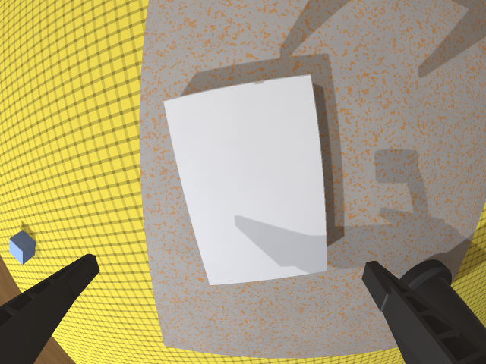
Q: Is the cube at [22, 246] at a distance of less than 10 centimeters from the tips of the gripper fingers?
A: No.
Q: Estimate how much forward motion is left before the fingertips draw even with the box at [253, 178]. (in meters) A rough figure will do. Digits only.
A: 0.10
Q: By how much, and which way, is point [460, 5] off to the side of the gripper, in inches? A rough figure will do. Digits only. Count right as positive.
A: +9
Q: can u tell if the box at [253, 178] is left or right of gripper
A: right
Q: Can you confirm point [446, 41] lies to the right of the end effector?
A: Yes.
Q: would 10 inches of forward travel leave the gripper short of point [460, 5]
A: No.
